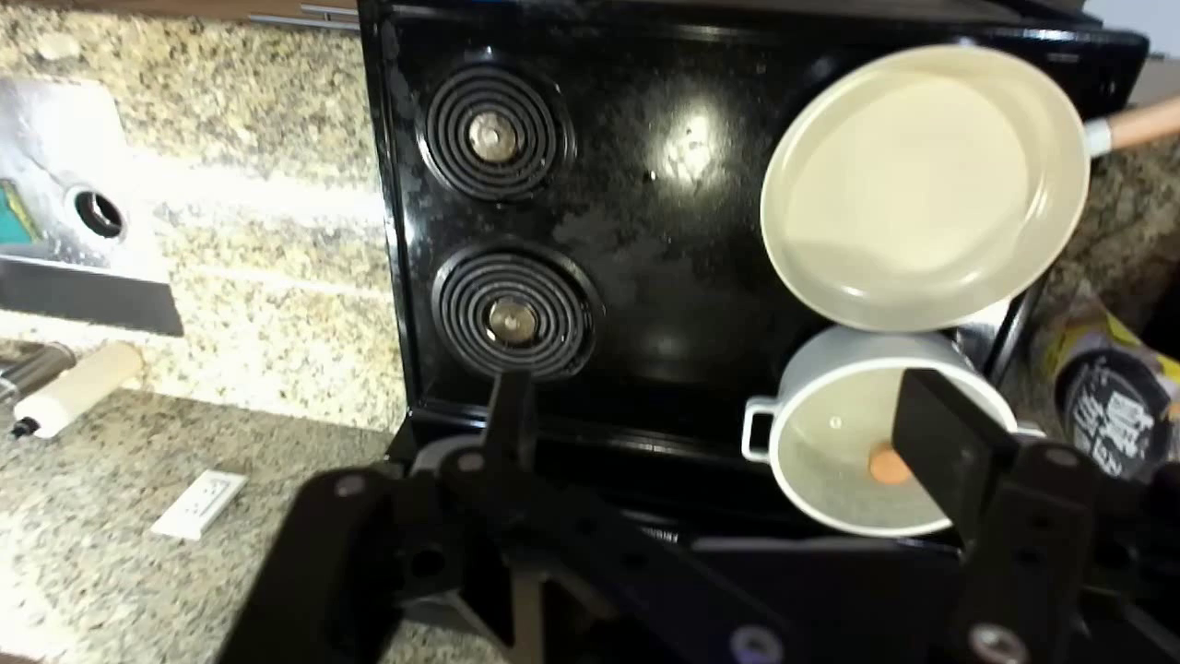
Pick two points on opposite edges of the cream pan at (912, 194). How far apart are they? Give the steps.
Actual size ≈ 26.8 cm
Opposite edges: (854, 70), (1054, 260)
Size in pixels = √((1054 − 854)² + (260 − 70)²) = 276 px
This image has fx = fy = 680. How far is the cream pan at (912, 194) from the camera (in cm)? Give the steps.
Depth = focal length × actual size ÷ size in pixels = 680 × 26.8 ÷ 276 = 66.0 cm
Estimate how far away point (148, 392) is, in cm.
114.6
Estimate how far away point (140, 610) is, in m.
0.807
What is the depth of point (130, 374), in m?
1.115
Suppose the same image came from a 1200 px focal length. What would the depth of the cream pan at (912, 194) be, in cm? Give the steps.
Depth = focal length × actual size ÷ size in pixels = 1200 × 26.8 ÷ 276 = 116.5 cm
